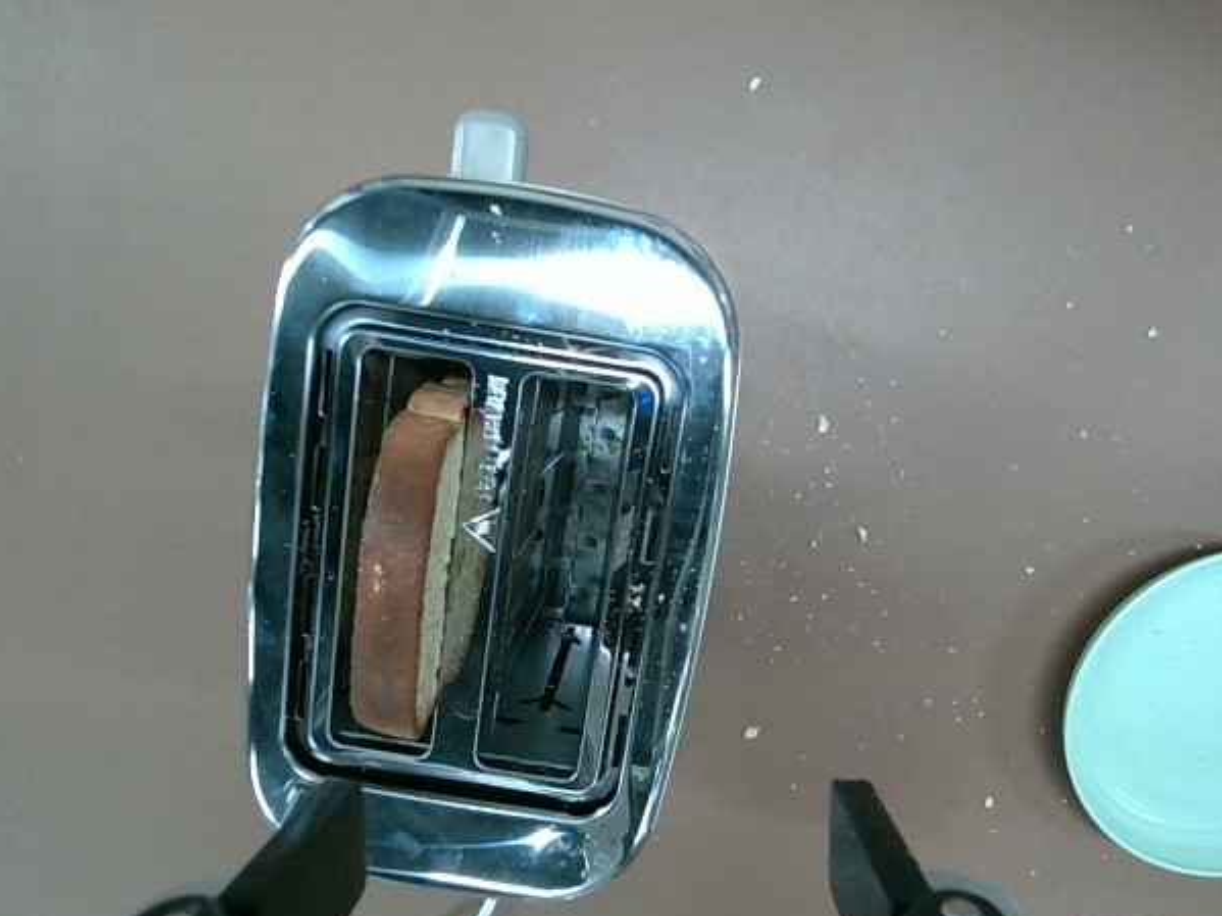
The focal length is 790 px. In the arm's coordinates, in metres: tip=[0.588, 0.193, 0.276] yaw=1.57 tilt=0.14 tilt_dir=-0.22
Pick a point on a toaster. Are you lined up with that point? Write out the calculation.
Toaster: at (576, 315)
Spot straight below the gripper: (627, 617)
Error right in the image ≈ -0.014 m
Error up in the image ≈ 0.098 m
Image right, in the arm's axes = (cos(yaw), sin(yaw)) = (cos(1.57), sin(1.57)) = (0.001, 1.000)
Image up, in the arm's axes = (-sin(yaw), cos(yaw)) = (-1.000, 0.001)
Move = error right × image right + error up × image up = -0.014 × (0.001, 1.000) + 0.098 × (-1.000, 0.001) = (-0.098, -0.014) m
New position = tip + move = (0.588, 0.193) + (-0.098, -0.014) = (0.490, 0.179) m
Distance to move = √((-0.098)² + (-0.014)²) = 0.099 m
Lined up (within 0.02 m)? 0.099 ≥ 0.02, so no
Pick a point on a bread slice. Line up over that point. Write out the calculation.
Bread slice: at (409, 529)
Spot straight below the gripper: (627, 617)
Error right in the image ≈ -0.056 m
Error up in the image ≈ 0.042 m
Image right, in the arm's axes = (cos(yaw), sin(yaw)) = (cos(1.57), sin(1.57)) = (0.001, 1.000)
Image up, in the arm's axes = (-sin(yaw), cos(yaw)) = (-1.000, 0.001)
Move = error right × image right + error up × image up = -0.056 × (0.001, 1.000) + 0.042 × (-1.000, 0.001) = (-0.042, -0.056) m
New position = tip + move = (0.588, 0.193) + (-0.042, -0.056) = (0.546, 0.137) m
Distance to move = √((-0.042)² + (-0.056)²) = 0.070 m
Already lined up (within 0.02 m)? 0.070 ≥ 0.02, so no
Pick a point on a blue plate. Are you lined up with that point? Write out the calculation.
Blue plate: at (1180, 713)
Spot straight below the gripper: (627, 617)
Error right in the image ≈ 0.310 m
Error up in the image ≈ -0.132 m
Image right, in the arm's axes = (cos(yaw), sin(yaw)) = (cos(1.57), sin(1.57)) = (0.001, 1.000)
Image up, in the arm's axes = (-sin(yaw), cos(yaw)) = (-1.000, 0.001)
Move = error right × image right + error up × image up = 0.310 × (0.001, 1.000) + (-0.132) × (-1.000, 0.001) = (0.132, 0.310) m
New position = tip + move = (0.588, 0.193) + (0.132, 0.310) = (0.720, 0.503) m
Distance to move = √(0.132² + 0.310²) = 0.337 m
Lined up (within 0.02 m)? 0.337 ≥ 0.02, so no
